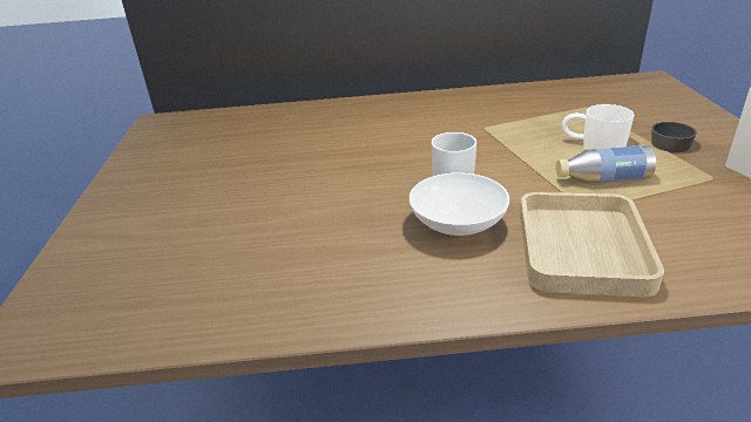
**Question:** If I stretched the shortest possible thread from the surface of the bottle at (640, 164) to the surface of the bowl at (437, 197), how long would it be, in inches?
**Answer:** 5.2

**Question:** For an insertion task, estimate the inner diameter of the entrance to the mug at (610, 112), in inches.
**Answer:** 3.1

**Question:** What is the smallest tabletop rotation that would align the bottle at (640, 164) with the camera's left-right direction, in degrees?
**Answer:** 3

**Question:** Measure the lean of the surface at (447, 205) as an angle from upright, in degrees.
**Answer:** 56

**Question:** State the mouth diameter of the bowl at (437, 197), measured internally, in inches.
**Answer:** 5.8

